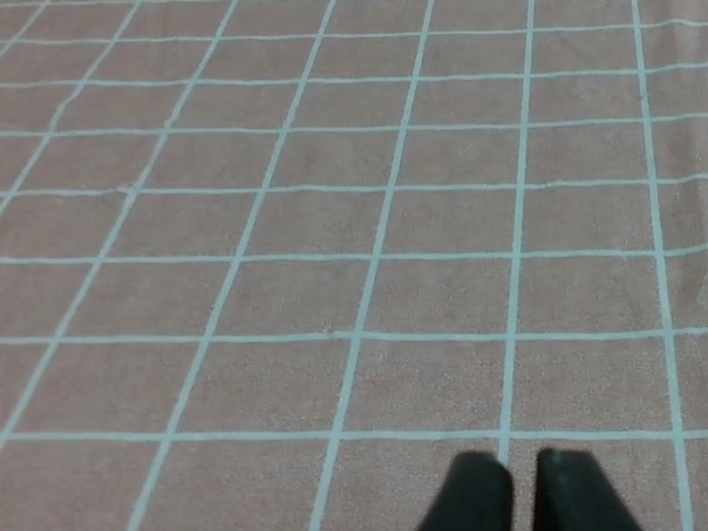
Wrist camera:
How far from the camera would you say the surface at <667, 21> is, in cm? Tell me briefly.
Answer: About 45.4 cm from the camera.
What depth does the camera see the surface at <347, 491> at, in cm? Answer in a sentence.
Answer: I'd say 28.4 cm.
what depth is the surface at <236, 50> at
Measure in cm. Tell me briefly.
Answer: Close to 48.4 cm.
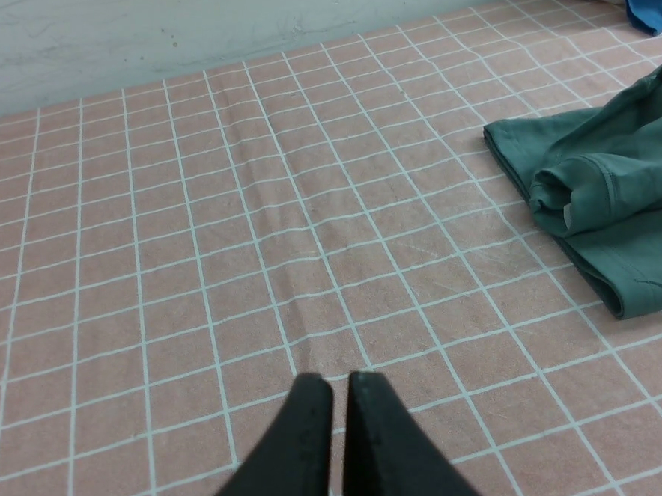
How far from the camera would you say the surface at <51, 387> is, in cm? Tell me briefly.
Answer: About 45.4 cm from the camera.
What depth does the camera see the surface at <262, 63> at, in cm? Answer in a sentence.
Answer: I'd say 79.3 cm.
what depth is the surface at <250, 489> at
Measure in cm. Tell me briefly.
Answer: Close to 7.8 cm.
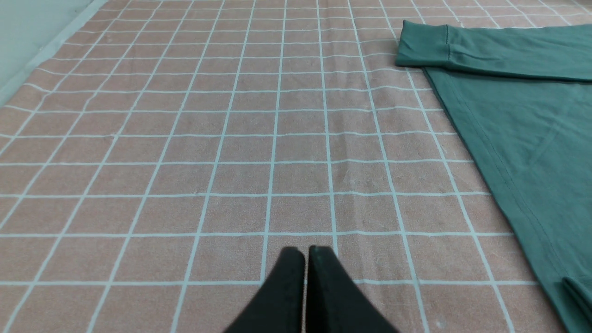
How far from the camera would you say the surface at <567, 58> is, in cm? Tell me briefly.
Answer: About 47.0 cm from the camera.
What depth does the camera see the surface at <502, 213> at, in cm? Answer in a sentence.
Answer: I'd say 30.1 cm.
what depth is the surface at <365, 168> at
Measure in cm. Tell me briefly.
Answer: Close to 34.1 cm.
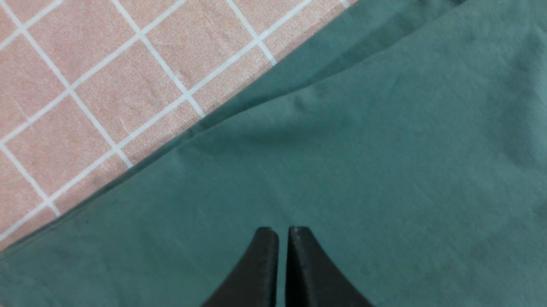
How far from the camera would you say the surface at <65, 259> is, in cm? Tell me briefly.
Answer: About 20.5 cm from the camera.
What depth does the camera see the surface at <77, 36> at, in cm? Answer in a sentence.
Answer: I'd say 20.0 cm.
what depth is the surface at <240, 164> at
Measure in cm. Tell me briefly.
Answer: Close to 19.6 cm.
